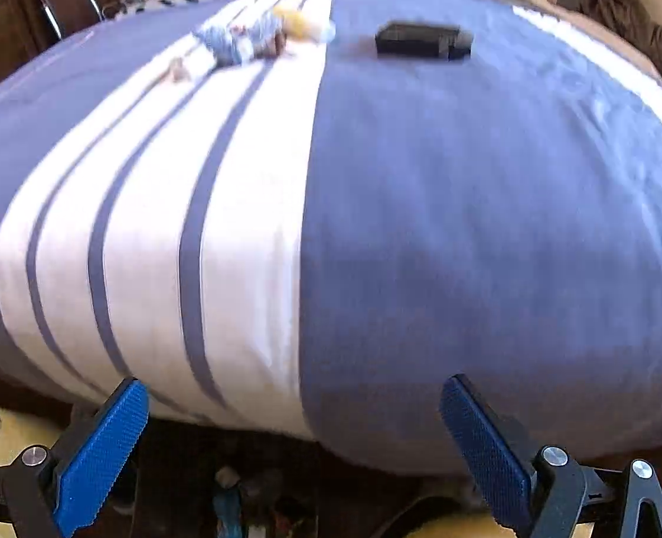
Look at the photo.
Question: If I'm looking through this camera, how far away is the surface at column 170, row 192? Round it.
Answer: That's 0.16 m.

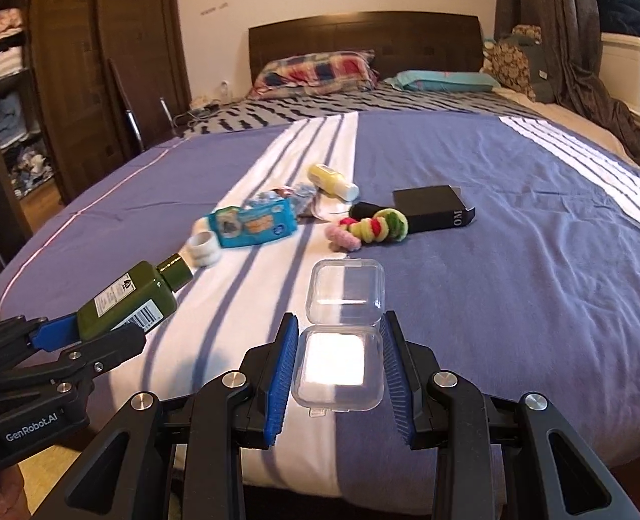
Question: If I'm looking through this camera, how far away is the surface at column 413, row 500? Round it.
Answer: That's 0.16 m.

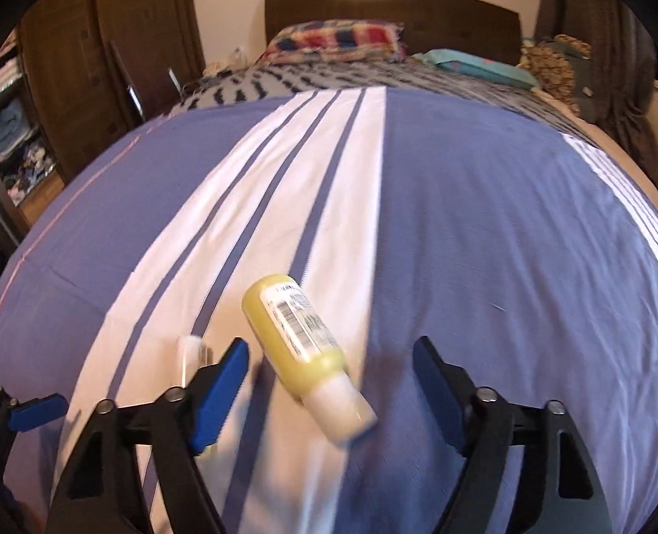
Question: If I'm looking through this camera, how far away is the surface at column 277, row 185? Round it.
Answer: That's 0.24 m.

